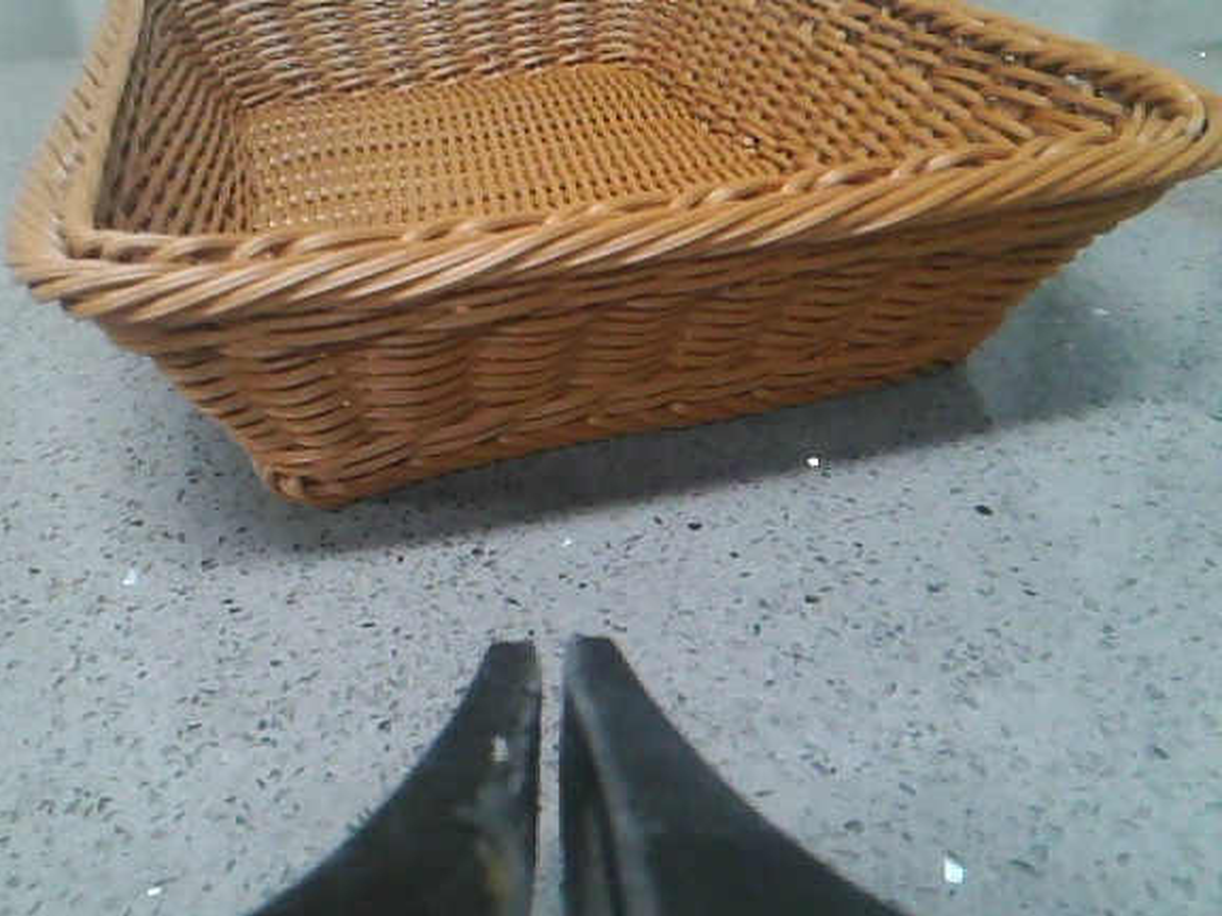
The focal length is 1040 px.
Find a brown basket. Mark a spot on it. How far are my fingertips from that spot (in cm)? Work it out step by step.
Where the fingertips would meet: pixel (539, 765), depth ≈ 11.6 cm
Brown basket: pixel (421, 239), depth ≈ 17.3 cm
Ahead = object depth - fingertip depth = 17.3 - 11.6 = 5.7 cm
Right of the fingertips ≈ -2.0 cm
Down from the fingertips ≈ -7.1 cm
Distance = √(ahead² + right² + down²) = √(5.7² + (-2.0)² + (-7.1)²) = 9.3 cm
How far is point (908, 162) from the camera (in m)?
0.188
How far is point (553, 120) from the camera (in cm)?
39.6
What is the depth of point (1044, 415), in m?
0.242
